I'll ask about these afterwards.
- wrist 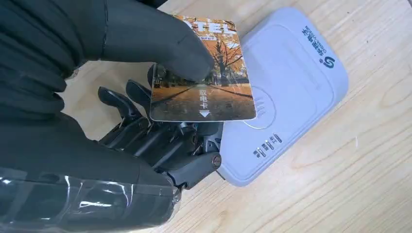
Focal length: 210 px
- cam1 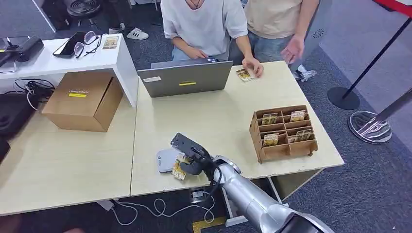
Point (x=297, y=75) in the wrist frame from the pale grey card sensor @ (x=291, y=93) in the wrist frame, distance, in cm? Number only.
1.4
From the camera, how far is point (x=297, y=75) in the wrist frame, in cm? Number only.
15.6
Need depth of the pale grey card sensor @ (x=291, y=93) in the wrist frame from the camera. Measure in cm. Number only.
15.5
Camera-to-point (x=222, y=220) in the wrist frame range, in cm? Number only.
18.0
